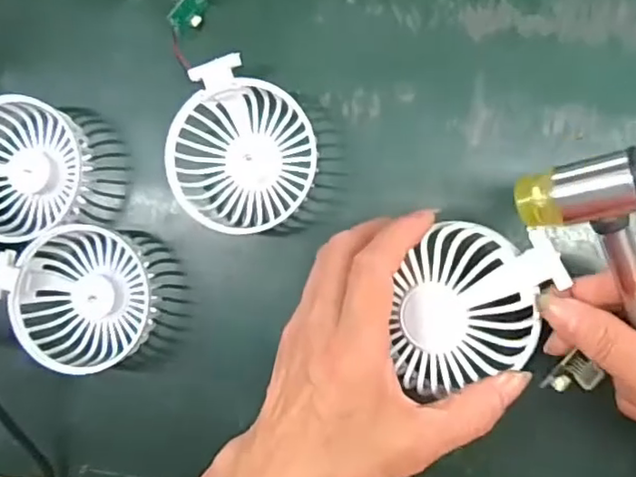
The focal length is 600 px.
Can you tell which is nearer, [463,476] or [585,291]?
[585,291]

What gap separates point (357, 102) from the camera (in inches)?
14.76

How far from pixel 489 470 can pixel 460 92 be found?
9.06 inches

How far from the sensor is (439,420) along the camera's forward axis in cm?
26.5

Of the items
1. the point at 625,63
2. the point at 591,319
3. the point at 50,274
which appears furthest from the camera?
the point at 50,274

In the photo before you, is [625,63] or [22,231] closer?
[625,63]

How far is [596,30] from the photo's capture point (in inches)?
13.65

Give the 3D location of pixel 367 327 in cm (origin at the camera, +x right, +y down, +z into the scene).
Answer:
(2.2, 3.9, 26.3)

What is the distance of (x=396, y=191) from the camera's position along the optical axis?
370 mm

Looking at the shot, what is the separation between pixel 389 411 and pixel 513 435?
132 millimetres

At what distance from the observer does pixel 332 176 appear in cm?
37.8

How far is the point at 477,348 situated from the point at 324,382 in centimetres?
7.4

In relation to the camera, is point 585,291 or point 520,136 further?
point 520,136

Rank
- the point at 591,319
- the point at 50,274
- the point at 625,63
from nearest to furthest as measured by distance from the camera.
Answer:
the point at 591,319
the point at 625,63
the point at 50,274

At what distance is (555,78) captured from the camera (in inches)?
13.70

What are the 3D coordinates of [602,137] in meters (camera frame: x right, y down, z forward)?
(0.168, -0.060, 0.345)

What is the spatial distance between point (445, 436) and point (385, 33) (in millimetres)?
239

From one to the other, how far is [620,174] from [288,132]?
0.21m

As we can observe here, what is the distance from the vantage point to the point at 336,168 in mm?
378

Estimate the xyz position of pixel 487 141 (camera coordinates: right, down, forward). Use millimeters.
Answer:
(102, -59, 357)

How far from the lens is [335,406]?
0.26 metres

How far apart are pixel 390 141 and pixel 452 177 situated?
0.144ft

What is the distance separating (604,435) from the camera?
34.1 centimetres
